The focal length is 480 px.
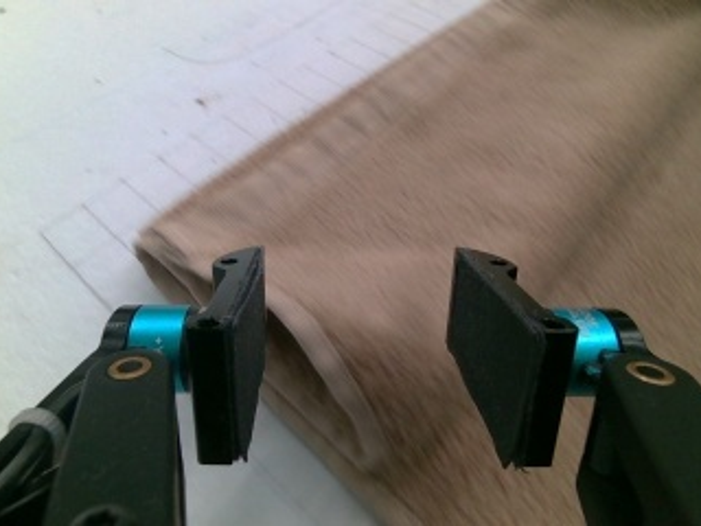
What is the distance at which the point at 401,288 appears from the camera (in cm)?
16.0

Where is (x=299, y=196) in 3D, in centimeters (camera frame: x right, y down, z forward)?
(-2.0, -2.6, 18.4)

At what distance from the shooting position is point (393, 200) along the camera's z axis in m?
0.187

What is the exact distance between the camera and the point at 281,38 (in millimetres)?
271

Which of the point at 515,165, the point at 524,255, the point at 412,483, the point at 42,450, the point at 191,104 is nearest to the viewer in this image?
the point at 42,450

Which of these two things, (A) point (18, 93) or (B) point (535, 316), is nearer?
(B) point (535, 316)

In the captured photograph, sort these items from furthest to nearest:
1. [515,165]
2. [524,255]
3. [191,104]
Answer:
[191,104] → [515,165] → [524,255]

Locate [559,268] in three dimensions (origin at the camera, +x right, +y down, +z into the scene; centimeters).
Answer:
(7.8, 0.2, 18.5)

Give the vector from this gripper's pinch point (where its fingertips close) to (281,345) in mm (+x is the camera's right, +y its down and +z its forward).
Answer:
(-21, 17, 24)

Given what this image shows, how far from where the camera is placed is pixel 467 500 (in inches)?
4.47

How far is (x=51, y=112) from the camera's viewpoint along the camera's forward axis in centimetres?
21.7

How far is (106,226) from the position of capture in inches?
7.16

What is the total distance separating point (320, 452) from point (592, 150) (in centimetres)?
17.4

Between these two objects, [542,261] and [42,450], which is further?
[542,261]

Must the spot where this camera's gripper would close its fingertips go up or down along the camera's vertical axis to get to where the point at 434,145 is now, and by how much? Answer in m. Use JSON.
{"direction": "up", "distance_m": 0.058}

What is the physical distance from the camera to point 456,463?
12.1 cm

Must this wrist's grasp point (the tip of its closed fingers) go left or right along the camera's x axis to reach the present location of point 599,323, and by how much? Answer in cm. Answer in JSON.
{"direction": "right", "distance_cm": 4.0}

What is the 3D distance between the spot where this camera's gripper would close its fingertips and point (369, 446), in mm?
38

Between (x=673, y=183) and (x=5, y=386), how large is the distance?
0.281 metres

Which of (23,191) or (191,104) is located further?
(191,104)

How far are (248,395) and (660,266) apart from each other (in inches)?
7.31

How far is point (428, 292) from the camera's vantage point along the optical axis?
0.159 m

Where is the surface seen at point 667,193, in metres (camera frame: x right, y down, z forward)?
(0.141, -0.031, 0.223)

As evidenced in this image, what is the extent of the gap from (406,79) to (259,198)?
105 millimetres

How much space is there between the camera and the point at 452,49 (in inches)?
10.04

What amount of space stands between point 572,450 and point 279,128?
0.175m

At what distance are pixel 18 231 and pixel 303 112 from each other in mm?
136
